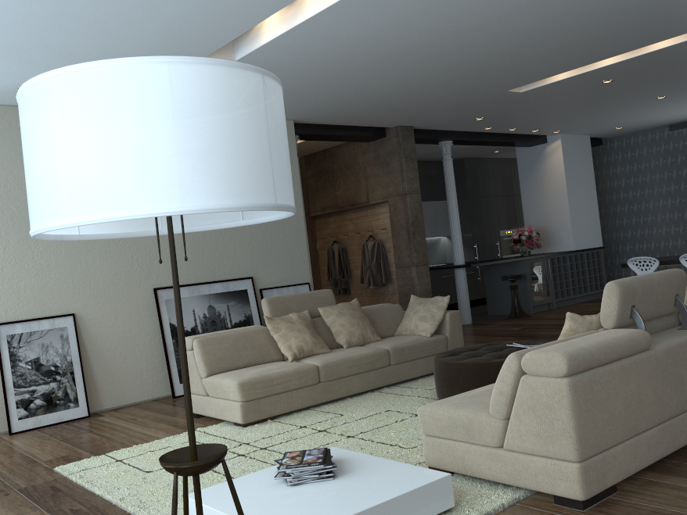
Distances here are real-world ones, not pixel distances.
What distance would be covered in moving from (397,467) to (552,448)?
746 mm

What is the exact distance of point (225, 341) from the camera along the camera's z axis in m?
5.99

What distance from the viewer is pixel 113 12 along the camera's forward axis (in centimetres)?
456

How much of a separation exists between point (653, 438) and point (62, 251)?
5.48m

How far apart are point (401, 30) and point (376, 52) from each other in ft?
1.82

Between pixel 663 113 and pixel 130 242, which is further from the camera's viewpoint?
pixel 663 113

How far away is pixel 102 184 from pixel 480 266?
1272 cm

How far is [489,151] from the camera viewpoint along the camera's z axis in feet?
43.6

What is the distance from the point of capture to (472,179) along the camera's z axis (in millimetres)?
13918

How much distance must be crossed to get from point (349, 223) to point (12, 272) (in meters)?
5.42

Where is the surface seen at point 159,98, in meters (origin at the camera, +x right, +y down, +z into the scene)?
(-0.42, -0.36, 1.59)

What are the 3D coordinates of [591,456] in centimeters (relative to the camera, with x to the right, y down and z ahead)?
(111, 89, 309)

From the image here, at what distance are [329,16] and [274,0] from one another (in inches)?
21.2

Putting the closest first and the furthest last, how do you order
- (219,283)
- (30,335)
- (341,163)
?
(30,335) < (219,283) < (341,163)

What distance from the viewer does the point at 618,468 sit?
320 cm

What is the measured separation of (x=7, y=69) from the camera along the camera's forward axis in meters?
5.52

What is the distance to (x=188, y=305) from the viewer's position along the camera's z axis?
7.45 m

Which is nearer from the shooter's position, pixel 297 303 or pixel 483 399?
pixel 483 399

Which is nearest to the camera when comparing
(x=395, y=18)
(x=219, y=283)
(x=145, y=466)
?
(x=145, y=466)

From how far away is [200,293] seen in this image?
24.9 ft

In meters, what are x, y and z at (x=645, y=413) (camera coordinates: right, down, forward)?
(1.48, 0.77, 3.38)

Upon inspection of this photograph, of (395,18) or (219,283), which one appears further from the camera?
(219,283)

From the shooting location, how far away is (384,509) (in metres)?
2.93
